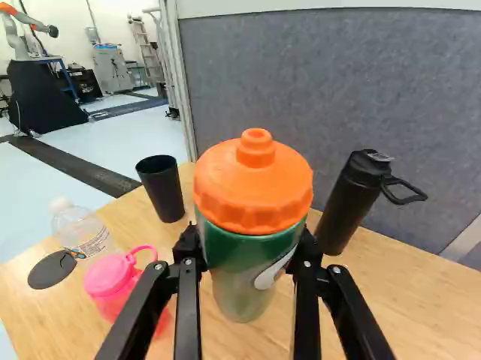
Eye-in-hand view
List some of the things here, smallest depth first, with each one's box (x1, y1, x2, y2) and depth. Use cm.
1. pink water bottle: [83, 244, 170, 334], 20.5 cm
2. clear plastic bottle: [49, 197, 116, 264], 28.5 cm
3. black water bottle: [314, 149, 428, 256], 29.1 cm
4. black round lid: [343, 149, 393, 187], 29.2 cm
5. black cup: [135, 155, 185, 223], 39.4 cm
6. gray metal cabinet: [93, 45, 134, 94], 460.0 cm
7. metal ladder: [128, 15, 165, 86], 583.1 cm

